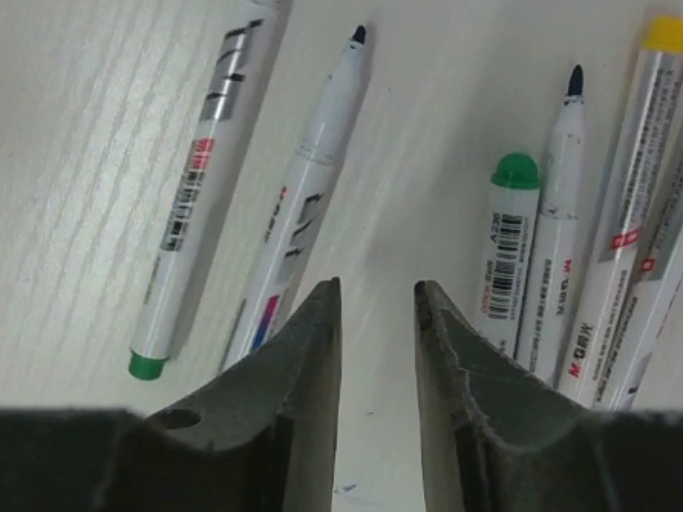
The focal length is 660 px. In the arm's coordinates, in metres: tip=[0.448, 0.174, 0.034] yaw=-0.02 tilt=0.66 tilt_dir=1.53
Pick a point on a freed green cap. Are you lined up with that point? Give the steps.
Freed green cap: pixel (515, 175)
Where the gripper would land if lowered straight down: (376, 266)
Gap right in the image ≈ 0.034 m
Gap up in the image ≈ 0.024 m
Image right, in the arm's axes = (cos(yaw), sin(yaw)) = (cos(-0.02), sin(-0.02)) = (1.000, -0.020)
Image up, in the arm's axes = (-sin(yaw), cos(yaw)) = (0.020, 1.000)
Move = gap right * image right + gap up * image up = 0.034 * (1.000, -0.020) + 0.024 * (0.020, 1.000) = (0.034, 0.023) m
New position = tip + move = (0.448, 0.174) + (0.034, 0.023) = (0.482, 0.197) m
Distance to move = sqrt(0.034^2 + 0.023^2) = 0.041 m
Lined up (within 0.02 m)? 0.041 >= 0.02, so no
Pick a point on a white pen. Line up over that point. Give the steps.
White pen: pixel (308, 183)
Where the gripper would land if lowered straight down: (376, 266)
Gap right in the image ≈ -0.017 m
Gap up in the image ≈ 0.022 m
Image right, in the arm's axes = (cos(yaw), sin(yaw)) = (cos(-0.02), sin(-0.02)) = (1.000, -0.020)
Image up, in the arm's axes = (-sin(yaw), cos(yaw)) = (0.020, 1.000)
Move = gap right * image right + gap up * image up = -0.017 * (1.000, -0.020) + 0.022 * (0.020, 1.000) = (-0.017, 0.022) m
New position = tip + move = (0.448, 0.174) + (-0.017, 0.022) = (0.431, 0.196) m
Distance to move = sqrt((-0.017)^2 + 0.022^2) = 0.028 m
Lined up before the move (within 0.02 m)? 0.028 >= 0.02, so no
